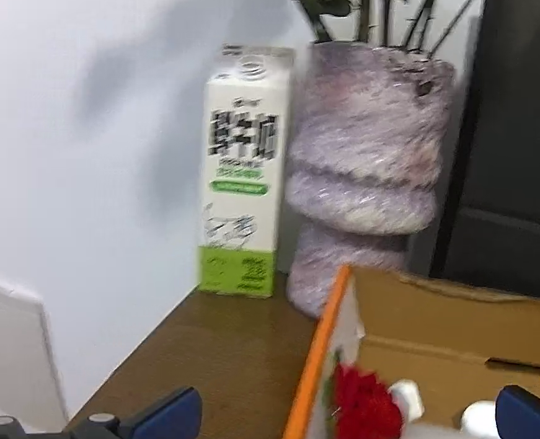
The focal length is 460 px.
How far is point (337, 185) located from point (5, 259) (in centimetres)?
62.6

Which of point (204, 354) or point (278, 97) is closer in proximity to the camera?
point (204, 354)

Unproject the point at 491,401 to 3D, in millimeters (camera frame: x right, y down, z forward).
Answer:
(168, 139, 307)

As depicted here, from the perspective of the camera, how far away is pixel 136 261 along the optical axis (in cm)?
61.2

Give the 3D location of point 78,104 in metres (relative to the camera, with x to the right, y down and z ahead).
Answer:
(-0.261, -0.158, 0.575)

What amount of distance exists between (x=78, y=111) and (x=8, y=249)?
28.9cm

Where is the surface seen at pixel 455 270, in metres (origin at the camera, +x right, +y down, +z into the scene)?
(0.153, 0.040, 0.360)

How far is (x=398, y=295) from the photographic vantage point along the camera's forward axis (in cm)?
35.9

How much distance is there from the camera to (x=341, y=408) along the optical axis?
0.208 metres

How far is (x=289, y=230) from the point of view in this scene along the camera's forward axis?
0.458 m

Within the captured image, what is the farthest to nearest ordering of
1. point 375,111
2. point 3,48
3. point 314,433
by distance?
point 3,48
point 375,111
point 314,433

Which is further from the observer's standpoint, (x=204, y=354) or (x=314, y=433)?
(x=204, y=354)

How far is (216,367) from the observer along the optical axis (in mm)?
339

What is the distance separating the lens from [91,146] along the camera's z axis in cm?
58.5

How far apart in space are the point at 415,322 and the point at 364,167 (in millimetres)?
135

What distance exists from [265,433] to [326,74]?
0.870 ft

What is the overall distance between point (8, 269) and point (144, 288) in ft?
0.985

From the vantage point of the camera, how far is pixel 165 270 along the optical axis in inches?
23.58

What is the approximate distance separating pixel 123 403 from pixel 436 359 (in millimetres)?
252

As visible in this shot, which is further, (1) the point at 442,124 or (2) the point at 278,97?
(2) the point at 278,97

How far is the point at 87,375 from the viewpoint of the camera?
72.1 cm

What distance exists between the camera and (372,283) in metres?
0.362

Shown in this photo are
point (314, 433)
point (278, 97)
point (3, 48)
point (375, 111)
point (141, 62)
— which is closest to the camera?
point (314, 433)
